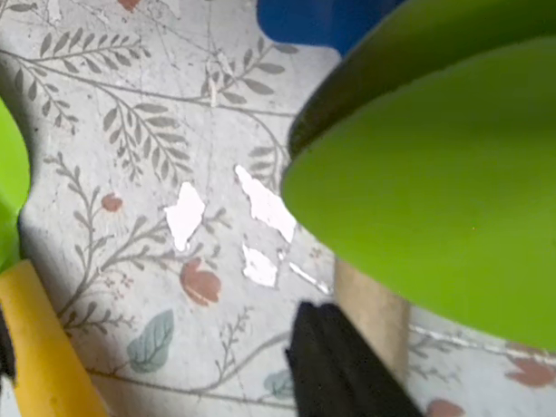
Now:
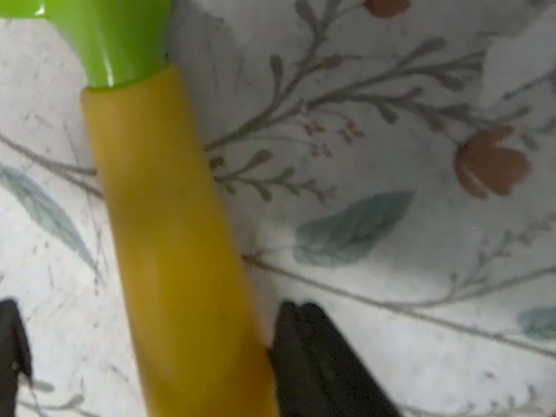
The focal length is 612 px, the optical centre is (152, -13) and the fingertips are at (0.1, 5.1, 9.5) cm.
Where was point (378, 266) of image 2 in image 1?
[176, 365]
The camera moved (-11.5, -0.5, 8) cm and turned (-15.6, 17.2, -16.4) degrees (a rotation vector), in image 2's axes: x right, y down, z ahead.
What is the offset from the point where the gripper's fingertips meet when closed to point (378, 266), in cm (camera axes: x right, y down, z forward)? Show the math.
In image 1: (176, 365)
Lens distortion: small
Corrected for the turn = (176, 365) rotated by (15.6, -17.2, 16.4) degrees = (-82, 145)
Disparity in x = -82 - 378 = -460 px
Pixels from centre = -82 - 152 = -234 px
Depth = (focal length × move right - pixels from centre × move ahead) / disparity = (612 × (-11.5) - (-234) × 8) / (-460) = (-7038 - (-1872)) / (-460) = -5166 / (-460) = 11.2 cm
Right of the camera ≈ 4.2 cm
Down from the camera ≈ 4.8 cm
From the fingertips = (right, down, depth) - fingertips = (4.2, 4.8, 11.2) - (0.1, 5.1, 9.5) = (4.1, -0.3, 1.7) cm
Between the fingers? no
